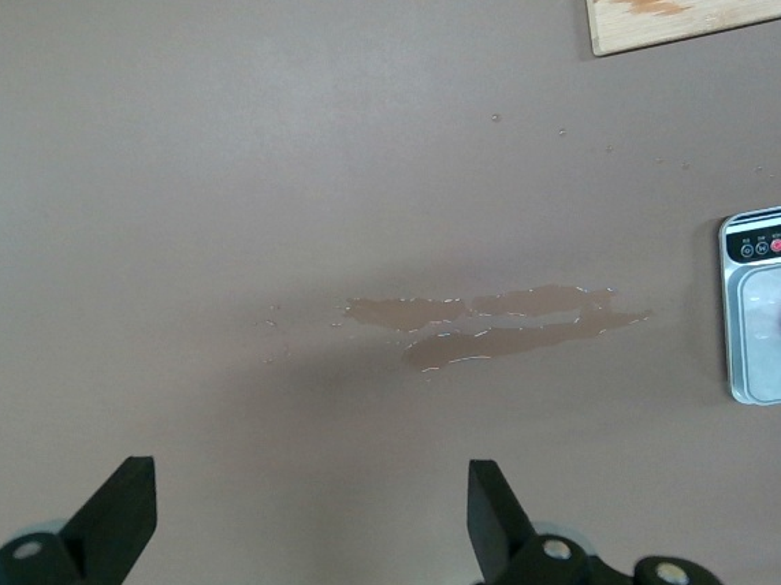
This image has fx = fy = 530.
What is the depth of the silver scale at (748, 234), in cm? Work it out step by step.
Actual span ≈ 19.6 cm
Edge pixels: (750, 212), (750, 403)
Apparent span = 403 - 212 = 191 px
Depth = focal length · actual span / apparent span = 530 · 19.6 / 191 = 54.4 cm
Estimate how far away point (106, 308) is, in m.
0.560
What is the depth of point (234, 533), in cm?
60.9
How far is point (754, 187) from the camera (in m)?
0.532
